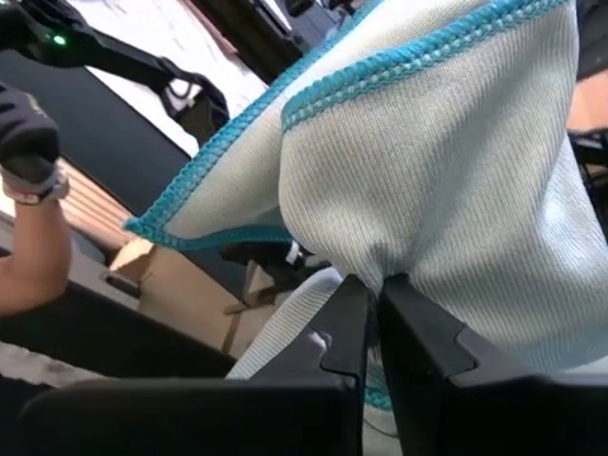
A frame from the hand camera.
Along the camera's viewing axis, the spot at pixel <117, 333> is 1.61 metres out.
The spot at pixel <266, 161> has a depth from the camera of 0.11 metres.
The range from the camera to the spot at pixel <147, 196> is 2.16 metres.
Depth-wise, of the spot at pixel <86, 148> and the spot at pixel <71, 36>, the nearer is the spot at pixel <71, 36>.
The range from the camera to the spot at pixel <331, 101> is 0.10 metres.
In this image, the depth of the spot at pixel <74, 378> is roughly 1.80 metres.
